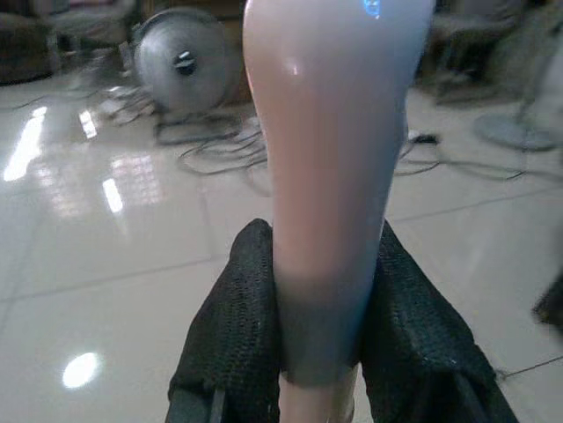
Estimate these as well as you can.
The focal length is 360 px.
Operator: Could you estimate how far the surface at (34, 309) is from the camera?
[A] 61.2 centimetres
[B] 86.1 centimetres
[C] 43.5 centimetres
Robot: B
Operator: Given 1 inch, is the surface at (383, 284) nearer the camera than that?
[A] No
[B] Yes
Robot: A
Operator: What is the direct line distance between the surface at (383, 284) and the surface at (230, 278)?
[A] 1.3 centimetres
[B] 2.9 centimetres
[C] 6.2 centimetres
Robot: B
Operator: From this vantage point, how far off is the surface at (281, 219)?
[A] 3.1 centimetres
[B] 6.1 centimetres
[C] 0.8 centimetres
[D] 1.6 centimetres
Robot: B
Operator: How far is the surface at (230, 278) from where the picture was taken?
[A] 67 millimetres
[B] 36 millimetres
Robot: A
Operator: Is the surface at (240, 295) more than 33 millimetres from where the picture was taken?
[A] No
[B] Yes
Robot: B
